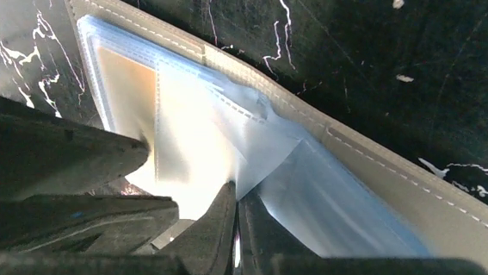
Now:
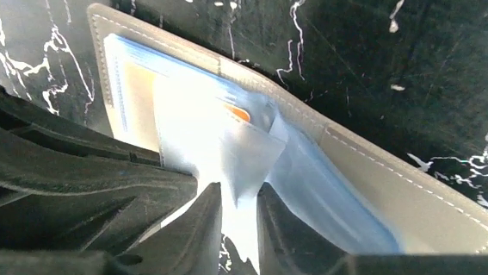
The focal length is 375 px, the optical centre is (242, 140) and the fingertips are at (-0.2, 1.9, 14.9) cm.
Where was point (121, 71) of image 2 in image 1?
[99, 58]
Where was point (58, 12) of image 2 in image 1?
out of view
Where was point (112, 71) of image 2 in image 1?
[90, 57]
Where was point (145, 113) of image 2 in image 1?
[130, 105]
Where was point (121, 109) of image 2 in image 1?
[103, 99]
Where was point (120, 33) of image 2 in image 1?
[96, 14]
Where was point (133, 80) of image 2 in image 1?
[113, 69]
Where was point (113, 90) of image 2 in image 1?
[93, 79]
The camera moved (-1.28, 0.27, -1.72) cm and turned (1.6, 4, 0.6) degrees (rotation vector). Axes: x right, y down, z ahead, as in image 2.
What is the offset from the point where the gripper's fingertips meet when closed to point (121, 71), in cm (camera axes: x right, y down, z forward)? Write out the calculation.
In image 1: (99, 58)
Lens distortion: small
Corrected for the turn = (99, 58) rotated by (-1.6, -4, -0.6) degrees = (68, 68)
Shift in x = 68 - 121 = -53 px
Pixels from centre = 68 - 242 = -174 px
Depth = (focal length * move right - pixels from centre * move ahead) / shift = (375 * (-1.28) - (-174) * (-1.72)) / (-53) = (-480 - 299.28) / (-53) = -779.28 / (-53) = 14.7 cm
Right of the camera = (x - centre x) * depth / focal length = (121 - 242) * 14.7 / 375 = -4.7 cm
Down from the camera = (y - centre y) * depth / focal length = (71 - 140) * 14.7 / 375 = -2.7 cm
Offset = (right, down, depth) - fingertips = (-4.7, -2.7, 14.7) - (-0.2, 1.9, 14.9) = (-4.5, -4.6, -0.2) cm
Between the fingers? no
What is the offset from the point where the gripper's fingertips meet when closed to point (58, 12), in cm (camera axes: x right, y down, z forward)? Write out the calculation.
In image 1: out of view, so can't triangulate
Depth by eye ~ 16.5 cm
Right of the camera = (x - centre x) * depth / focal length = (58 - 242) * 16.5 / 375 = -8.1 cm
Down from the camera = (y - centre y) * depth / focal length = (12 - 140) * 16.5 / 375 = -5.6 cm
Offset = (right, down, depth) - fingertips = (-8.1, -5.6, 16.5) - (-0.2, 1.9, 14.9) = (-7.9, -7.5, 1.6) cm
Between the fingers? no
